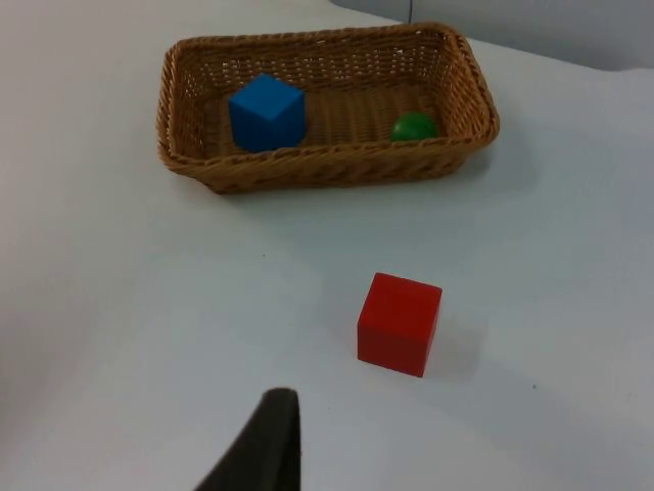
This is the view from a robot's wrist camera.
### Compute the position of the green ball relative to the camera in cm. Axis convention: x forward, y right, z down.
(55.8, 7.9, -12.4)

